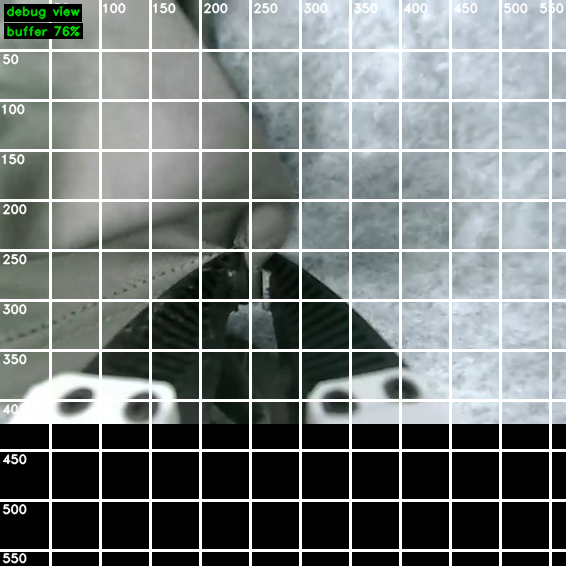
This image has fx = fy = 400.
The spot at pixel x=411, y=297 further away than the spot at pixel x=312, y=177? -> Yes.
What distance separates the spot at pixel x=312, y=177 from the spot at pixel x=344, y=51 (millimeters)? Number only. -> 32
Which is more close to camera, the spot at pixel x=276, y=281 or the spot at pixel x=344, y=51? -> spot at pixel x=344, y=51
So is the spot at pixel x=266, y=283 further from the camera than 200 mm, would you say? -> No.
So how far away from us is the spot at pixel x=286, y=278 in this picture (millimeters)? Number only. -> 113
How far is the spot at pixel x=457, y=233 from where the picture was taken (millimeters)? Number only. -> 111
